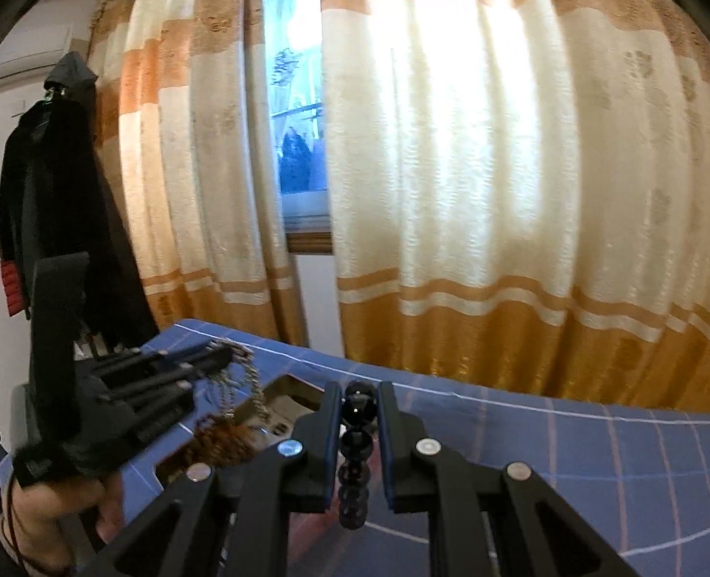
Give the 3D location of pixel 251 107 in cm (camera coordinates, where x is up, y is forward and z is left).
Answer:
(48.6, 65.5, 27.0)

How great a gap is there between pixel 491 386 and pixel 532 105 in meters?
0.711

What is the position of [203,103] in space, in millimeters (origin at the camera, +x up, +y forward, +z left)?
(500, 606, 394)

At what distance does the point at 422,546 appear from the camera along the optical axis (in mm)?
171

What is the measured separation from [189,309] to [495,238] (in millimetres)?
1047

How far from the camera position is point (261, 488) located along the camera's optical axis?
59 mm

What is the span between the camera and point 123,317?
0.873m

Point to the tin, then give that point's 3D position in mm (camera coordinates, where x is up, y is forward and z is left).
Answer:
[285, 391], at (-126, 345, 86)

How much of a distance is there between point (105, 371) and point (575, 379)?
0.849m

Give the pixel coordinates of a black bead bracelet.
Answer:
(356, 450)

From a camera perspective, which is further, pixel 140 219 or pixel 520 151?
pixel 140 219

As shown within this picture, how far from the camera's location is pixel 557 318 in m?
0.536

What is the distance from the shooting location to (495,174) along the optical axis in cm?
50.3

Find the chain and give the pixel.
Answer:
(247, 381)

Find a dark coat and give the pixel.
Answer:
(56, 201)

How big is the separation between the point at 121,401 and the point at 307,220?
32.13 inches

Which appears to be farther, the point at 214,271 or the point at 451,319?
the point at 214,271

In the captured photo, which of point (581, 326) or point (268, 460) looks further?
point (581, 326)

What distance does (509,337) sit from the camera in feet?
2.220

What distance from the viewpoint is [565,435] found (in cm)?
24.2

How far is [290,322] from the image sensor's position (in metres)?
0.892
